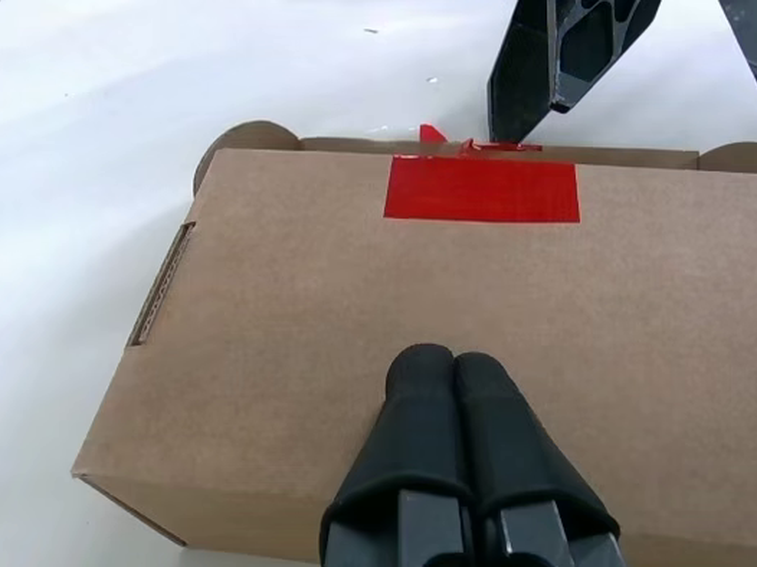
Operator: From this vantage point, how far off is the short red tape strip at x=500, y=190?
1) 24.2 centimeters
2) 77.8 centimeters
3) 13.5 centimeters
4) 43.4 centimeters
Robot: 3)
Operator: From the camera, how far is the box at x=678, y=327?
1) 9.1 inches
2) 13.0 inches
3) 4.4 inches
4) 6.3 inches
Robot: 3)
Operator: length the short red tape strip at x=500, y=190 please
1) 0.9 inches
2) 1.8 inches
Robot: 2)
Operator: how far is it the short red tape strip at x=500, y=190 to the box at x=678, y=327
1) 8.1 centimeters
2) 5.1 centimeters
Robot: 2)
